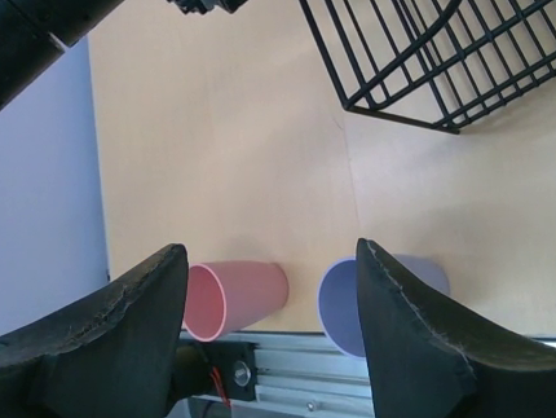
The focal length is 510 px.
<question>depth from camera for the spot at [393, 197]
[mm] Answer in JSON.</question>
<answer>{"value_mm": 478}</answer>
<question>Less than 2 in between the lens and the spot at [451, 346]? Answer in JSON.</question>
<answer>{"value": false}</answer>
